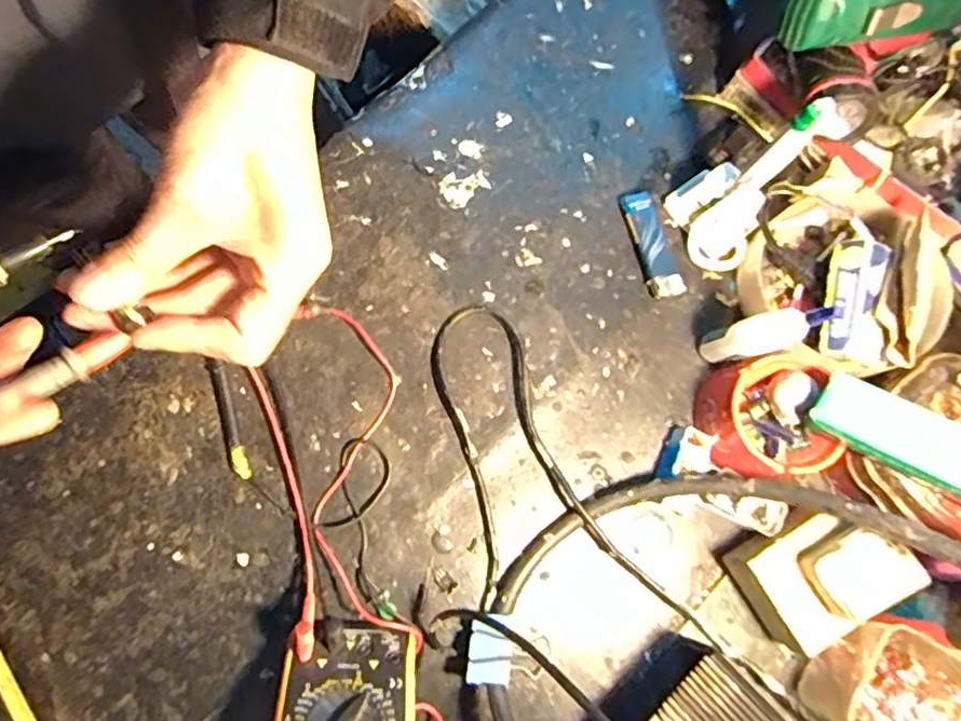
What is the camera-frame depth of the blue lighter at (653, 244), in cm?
49.2
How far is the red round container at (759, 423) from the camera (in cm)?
45.2
